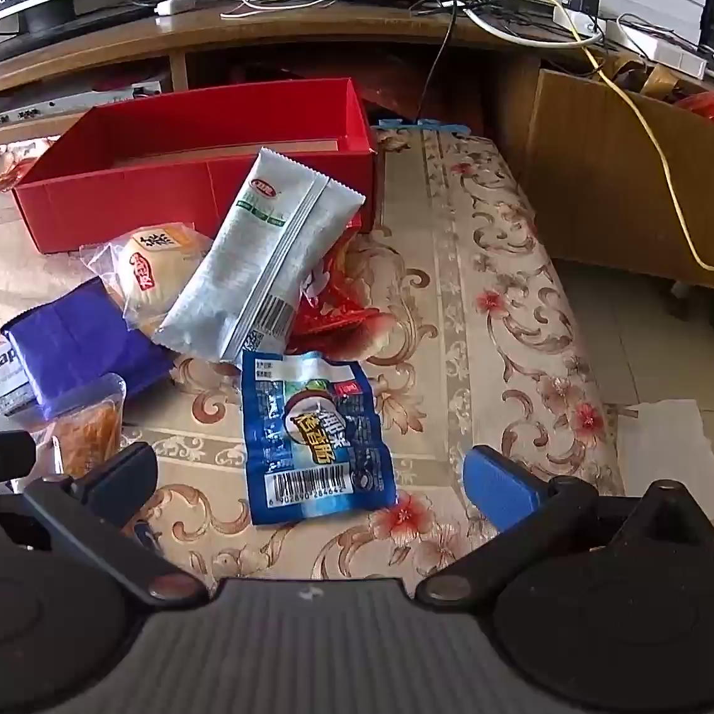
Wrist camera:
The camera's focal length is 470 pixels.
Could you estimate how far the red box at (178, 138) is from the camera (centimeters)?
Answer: Depth: 45.2 centimeters.
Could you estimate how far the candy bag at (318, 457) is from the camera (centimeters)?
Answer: Depth: 21.1 centimeters.
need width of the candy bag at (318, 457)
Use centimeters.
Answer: It measures about 6.7 centimeters.
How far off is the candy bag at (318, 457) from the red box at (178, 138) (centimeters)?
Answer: About 38.6 centimeters apart.
